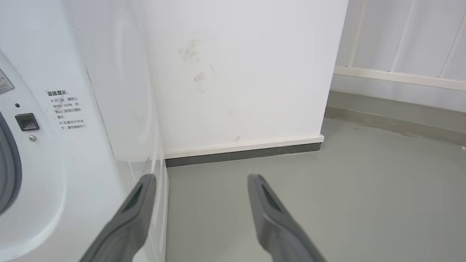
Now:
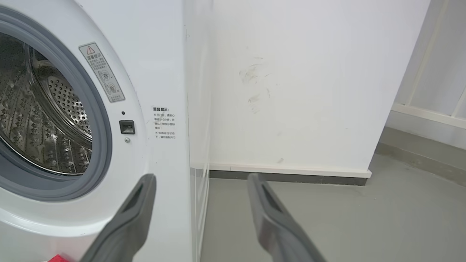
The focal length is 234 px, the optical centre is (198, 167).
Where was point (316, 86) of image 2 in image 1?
[259, 56]
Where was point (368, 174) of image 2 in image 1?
[321, 138]
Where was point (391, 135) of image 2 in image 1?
[338, 98]
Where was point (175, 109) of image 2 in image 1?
[76, 91]
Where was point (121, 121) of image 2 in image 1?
[17, 116]
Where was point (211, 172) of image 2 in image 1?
[167, 161]
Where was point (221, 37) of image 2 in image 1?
[150, 13]
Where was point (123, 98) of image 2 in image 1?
[11, 86]
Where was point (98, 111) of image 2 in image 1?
out of view
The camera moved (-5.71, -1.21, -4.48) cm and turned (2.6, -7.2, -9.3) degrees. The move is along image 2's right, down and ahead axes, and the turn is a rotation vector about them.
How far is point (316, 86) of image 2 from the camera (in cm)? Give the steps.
In image 1: (259, 56)
Lens distortion: small
With the camera's turn undone = (259, 56) rotated by (-2.6, 7.2, 9.3) degrees = (307, 78)
Disparity in x = 307 - 316 = -9 px, too small to triangulate
Estimated depth ≈ 82.4 cm
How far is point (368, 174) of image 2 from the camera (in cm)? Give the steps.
In image 1: (321, 138)
Lens distortion: small
With the camera's turn undone = (321, 138) rotated by (-2.6, 7.2, 9.3) degrees = (363, 171)
Disparity in x = 363 - 368 = -5 px, too small to triangulate
Estimated depth ≈ 95.9 cm
